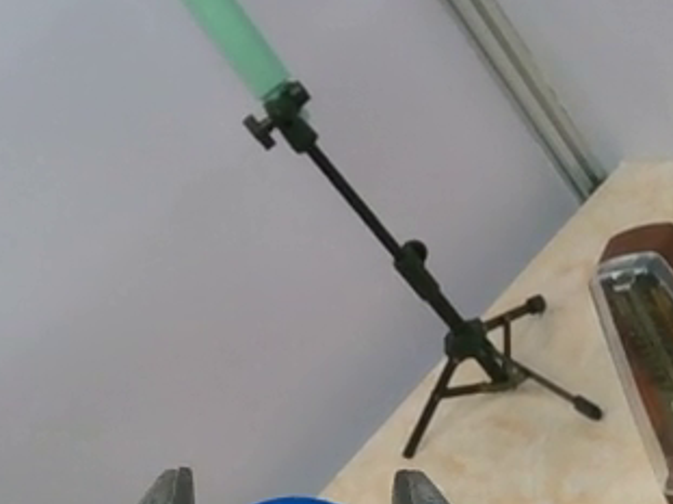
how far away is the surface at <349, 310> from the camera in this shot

~920mm

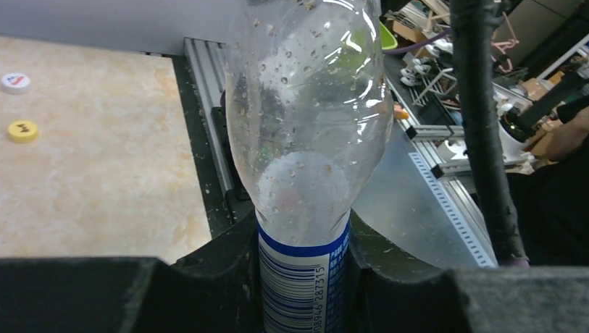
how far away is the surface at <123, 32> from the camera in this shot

~625mm

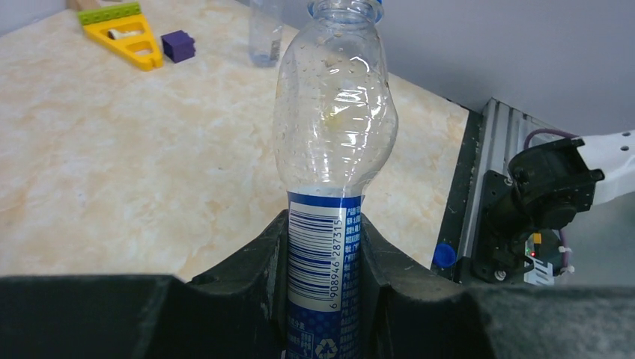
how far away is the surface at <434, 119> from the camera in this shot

~591mm

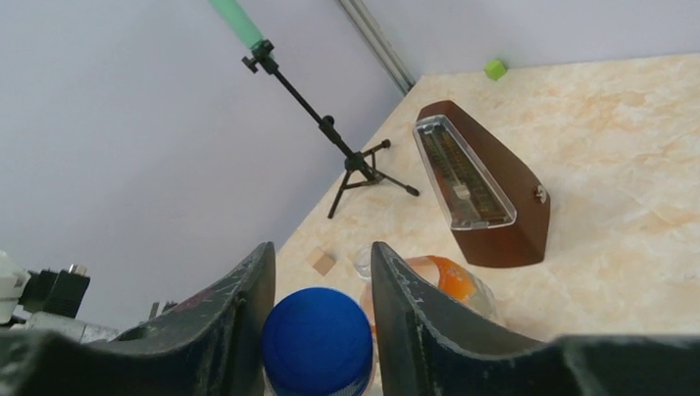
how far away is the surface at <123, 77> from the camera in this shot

~683mm

